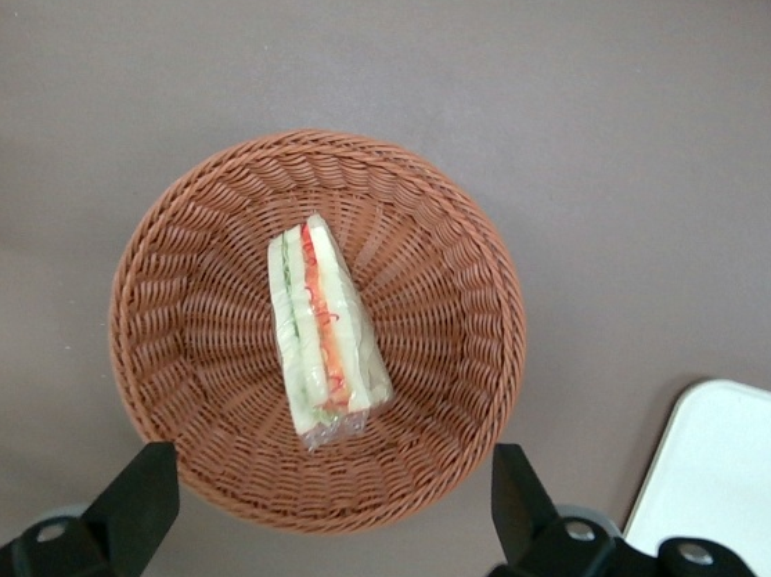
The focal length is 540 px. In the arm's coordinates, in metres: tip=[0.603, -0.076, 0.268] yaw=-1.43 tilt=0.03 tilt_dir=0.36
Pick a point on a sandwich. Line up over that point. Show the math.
Sandwich: at (321, 332)
Where the gripper would land: (359, 326)
Offset right in the picture: about -0.023 m
Offset up in the picture: about -0.002 m
Picture right, in the arm's axes = (cos(yaw), sin(yaw)) = (cos(-1.43), sin(-1.43)) = (0.140, -0.990)
Picture up, in the arm's axes = (-sin(yaw), cos(yaw)) = (0.990, 0.140)
Move = offset right * picture right + offset up * picture up = -0.023 * (0.140, -0.990) + (-0.002) * (0.990, 0.140) = (-0.005, 0.022) m
Target = tip + move = (0.603, -0.076) + (-0.005, 0.022) = (0.598, -0.054) m
Length of the move = sqrt((-0.005)^2 + 0.022^2) = 0.023 m
Lined up to begin with (within 0.02 m)? 0.023 >= 0.02, so no
